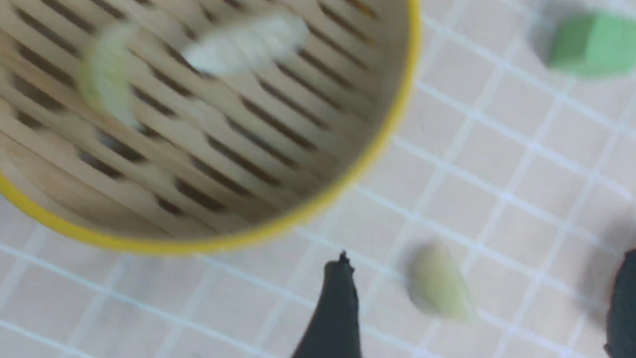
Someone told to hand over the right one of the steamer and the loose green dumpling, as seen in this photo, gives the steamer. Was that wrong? yes
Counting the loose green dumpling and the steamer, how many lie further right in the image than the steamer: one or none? one
